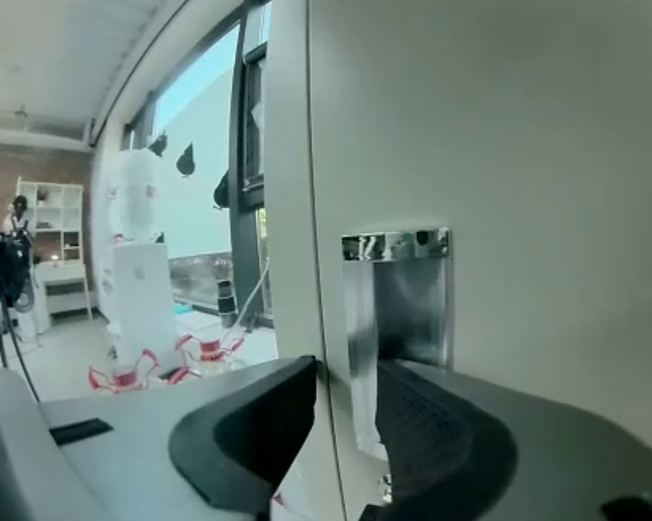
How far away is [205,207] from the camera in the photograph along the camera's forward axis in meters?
1.471

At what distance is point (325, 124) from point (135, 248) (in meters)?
1.239

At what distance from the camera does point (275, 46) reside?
0.350 ft

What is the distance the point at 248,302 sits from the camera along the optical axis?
123.6cm

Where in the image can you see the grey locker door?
(587, 142)

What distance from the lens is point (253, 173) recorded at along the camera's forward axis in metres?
1.166

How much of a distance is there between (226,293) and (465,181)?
1.323 m

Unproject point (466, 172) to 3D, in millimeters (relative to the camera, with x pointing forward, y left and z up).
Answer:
(73, -50, 31)

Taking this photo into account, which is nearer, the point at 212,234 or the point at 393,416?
the point at 393,416

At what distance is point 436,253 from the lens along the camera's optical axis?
83 millimetres

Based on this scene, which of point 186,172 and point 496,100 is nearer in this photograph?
point 496,100

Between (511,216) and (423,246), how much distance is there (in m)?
0.033

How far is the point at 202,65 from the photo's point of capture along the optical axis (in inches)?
58.91

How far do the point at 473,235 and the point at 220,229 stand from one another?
1510 mm

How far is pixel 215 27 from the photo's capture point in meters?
1.345

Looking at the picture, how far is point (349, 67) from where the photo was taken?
90 mm

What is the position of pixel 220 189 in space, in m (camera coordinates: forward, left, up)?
(1.227, 0.579, 0.373)

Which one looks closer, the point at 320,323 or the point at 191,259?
the point at 320,323
